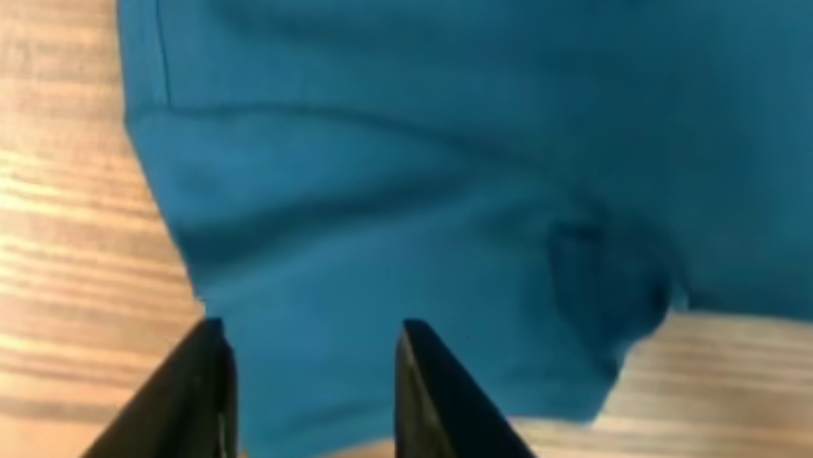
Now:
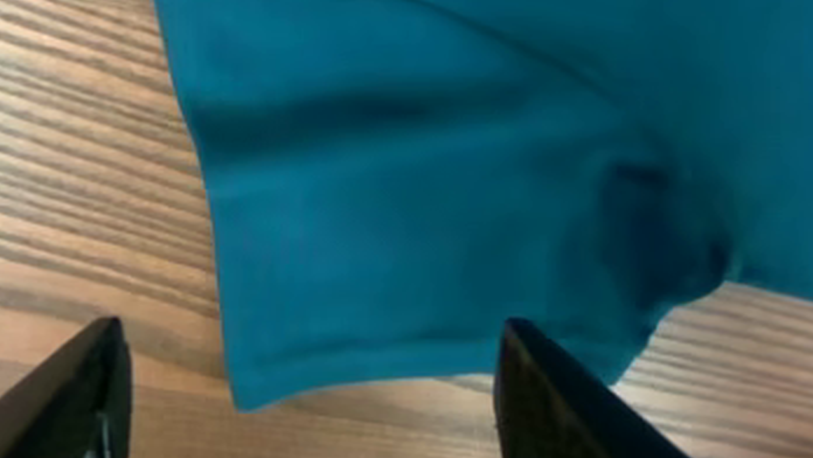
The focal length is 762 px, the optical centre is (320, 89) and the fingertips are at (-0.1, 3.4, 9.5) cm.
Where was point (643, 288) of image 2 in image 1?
[601, 329]
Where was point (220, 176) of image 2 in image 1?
[215, 283]
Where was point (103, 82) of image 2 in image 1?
[101, 219]
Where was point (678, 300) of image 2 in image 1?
[633, 335]
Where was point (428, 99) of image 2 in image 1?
[381, 193]
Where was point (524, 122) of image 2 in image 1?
[467, 201]
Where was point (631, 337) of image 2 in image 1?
[599, 373]
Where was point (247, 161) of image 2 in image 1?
[236, 266]
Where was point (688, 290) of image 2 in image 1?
[636, 326]
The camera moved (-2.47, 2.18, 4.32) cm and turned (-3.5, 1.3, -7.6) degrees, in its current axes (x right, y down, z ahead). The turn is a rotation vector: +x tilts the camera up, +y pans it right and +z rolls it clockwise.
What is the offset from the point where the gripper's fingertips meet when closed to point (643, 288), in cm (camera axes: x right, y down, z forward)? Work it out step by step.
In image 1: (601, 329)
Lens distortion: small
Without the rotation = (601, 329) rotated by (3.5, -1.3, 7.6) degrees = (546, 310)
Parallax in x = 546 - 643 = -97 px
Pixels from centre = 546 - 320 = 226 px
Depth = (focal length * move right - pixels from centre * move ahead) / parallax = (762 * (-2.47) - 226 * 4.32) / (-97) = (-1882.14 - 976.32) / (-97) = -2858.46 / (-97) = 29.5 cm
Right of the camera = (x - centre x) * depth / focal length = (643 - 320) * 29.5 / 762 = 12.5 cm
Down from the camera = (y - centre y) * depth / focal length = (288 - 89) * 29.5 / 762 = 7.7 cm
Offset = (right, down, depth) - fingertips = (12.5, 7.7, 29.5) - (-0.1, 3.4, 9.5) = (12.6, 4.3, 20.0) cm
Between the fingers? no
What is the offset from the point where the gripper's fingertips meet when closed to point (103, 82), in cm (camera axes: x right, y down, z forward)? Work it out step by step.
In image 1: (101, 219)
Lens distortion: small
Without the rotation = (101, 219) rotated by (3.5, -1.3, 7.6) degrees = (72, 141)
Parallax in y = 141 - 82 = 59 px
Pixels from centre = 141 - 89 = 52 px
Depth = (focal length * move down - pixels from centre * move ahead) / parallax = (762 * 2.18 - 52 * 4.32) / 59 = (1661.16 - 224.64) / 59 = 1436.52 / 59 = 24.3 cm
Right of the camera = (x - centre x) * depth / focal length = (103 - 320) * 24.3 / 762 = -6.9 cm
Down from the camera = (y - centre y) * depth / focal length = (82 - 89) * 24.3 / 762 = -0.2 cm
Offset = (right, down, depth) - fingertips = (-6.9, -0.2, 24.3) - (-0.1, 3.4, 9.5) = (-6.8, -3.6, 14.8) cm
Between the fingers? no
